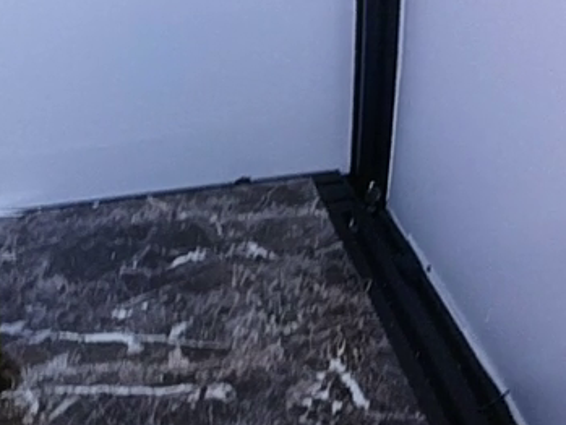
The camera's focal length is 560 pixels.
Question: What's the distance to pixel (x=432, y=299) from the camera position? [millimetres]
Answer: 379 millimetres or so.

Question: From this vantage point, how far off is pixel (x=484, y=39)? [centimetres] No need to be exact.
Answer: Around 31 centimetres.

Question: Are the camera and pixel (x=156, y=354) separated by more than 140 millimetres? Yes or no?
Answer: Yes.

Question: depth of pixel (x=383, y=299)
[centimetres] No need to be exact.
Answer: Depth: 37 centimetres.

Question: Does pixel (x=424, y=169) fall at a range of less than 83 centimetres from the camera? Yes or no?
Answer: Yes.

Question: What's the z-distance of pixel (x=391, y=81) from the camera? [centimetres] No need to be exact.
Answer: Approximately 46 centimetres.

